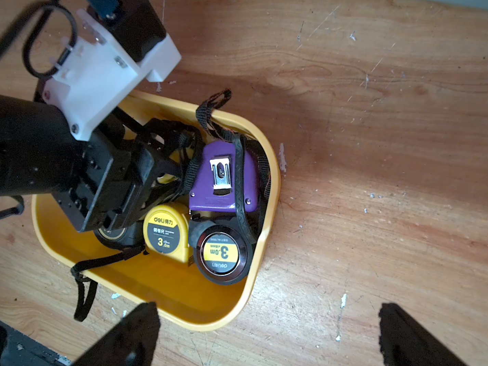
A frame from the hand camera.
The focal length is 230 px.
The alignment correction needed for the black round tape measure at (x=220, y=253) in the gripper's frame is 0.045 m left and 0.047 m down.
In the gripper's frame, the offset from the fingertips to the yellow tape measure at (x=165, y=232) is 0.107 m left, 0.051 m down and 0.120 m forward.
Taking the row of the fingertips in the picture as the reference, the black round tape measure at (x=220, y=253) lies above it.
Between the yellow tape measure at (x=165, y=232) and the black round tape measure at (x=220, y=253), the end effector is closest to the black round tape measure.
